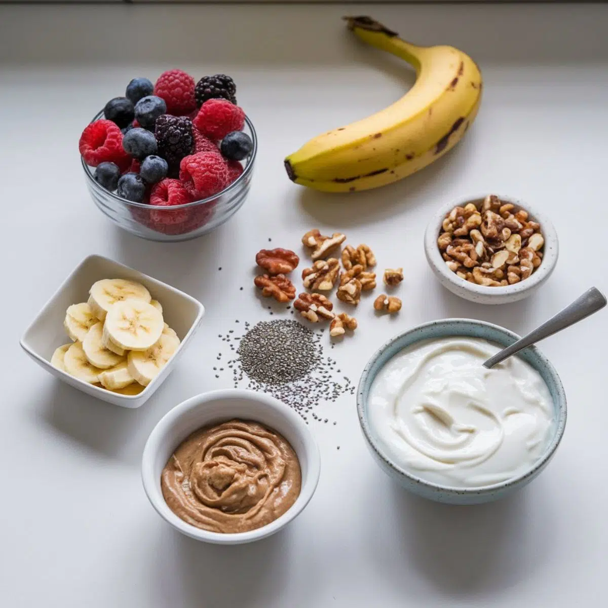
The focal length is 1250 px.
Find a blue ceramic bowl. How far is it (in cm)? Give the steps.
Position in the image: (443, 333)
Edges: (358, 388), (563, 429)
Apparent size = sqrt((563 - 358)**2 + (429 - 388)**2) = 209 px
Physical size ~ 10.9 cm
Depth = focal length * physical size / apparent size = 1250 * 10.9 / 209 = 65.2 cm
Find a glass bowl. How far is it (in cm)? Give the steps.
Position in the image: (175, 215)
Edges: (104, 215), (248, 192)
Apparent size = sqrt((248 - 104)**2 + (215 - 192)**2) = 146 px
Physical size ~ 8.7 cm
Depth = focal length * physical size / apparent size = 1250 * 8.7 / 146 = 74.5 cm
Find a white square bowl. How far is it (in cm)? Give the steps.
Position in the image: (78, 292)
Edges: (23, 335), (203, 313)
Apparent size = sqrt((203 - 23)**2 + (335 - 313)**2) = 181 px
Physical size ~ 10.6 cm
Depth = focal length * physical size / apparent size = 1250 * 10.6 / 181 = 73.2 cm
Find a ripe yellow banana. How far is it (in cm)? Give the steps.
Position in the image: (396, 122)
Edges: (314, 188), (469, 58)
Apparent size = sqrt((469 - 314)**2 + (188 - 58)**2) = 202 px
Physical size ~ 12.8 cm
Depth = focal length * physical size / apparent size = 1250 * 12.8 / 202 = 79.2 cm
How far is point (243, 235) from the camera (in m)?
0.785
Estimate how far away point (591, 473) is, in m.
0.689
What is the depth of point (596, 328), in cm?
73.7
